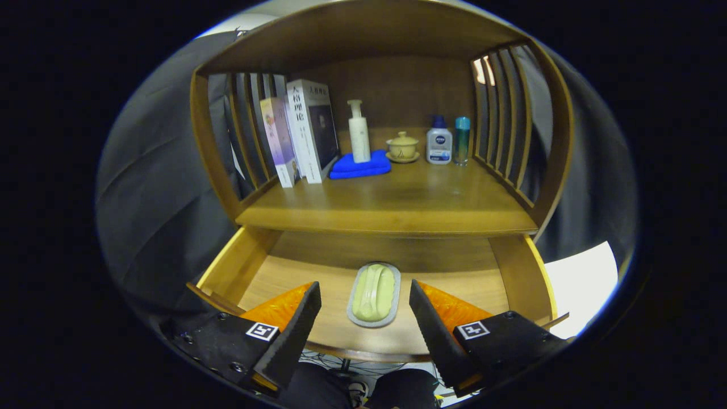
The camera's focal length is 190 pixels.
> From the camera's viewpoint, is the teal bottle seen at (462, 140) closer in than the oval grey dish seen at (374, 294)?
No.
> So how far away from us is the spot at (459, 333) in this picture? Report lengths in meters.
0.061 m.
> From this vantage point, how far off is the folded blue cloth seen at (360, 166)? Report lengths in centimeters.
39.0 cm.
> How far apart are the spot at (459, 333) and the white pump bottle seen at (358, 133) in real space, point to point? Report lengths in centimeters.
43.1 cm.
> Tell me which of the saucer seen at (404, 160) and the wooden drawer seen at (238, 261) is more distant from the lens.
The saucer.
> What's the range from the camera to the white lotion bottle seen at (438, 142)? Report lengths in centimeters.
38.1 cm.
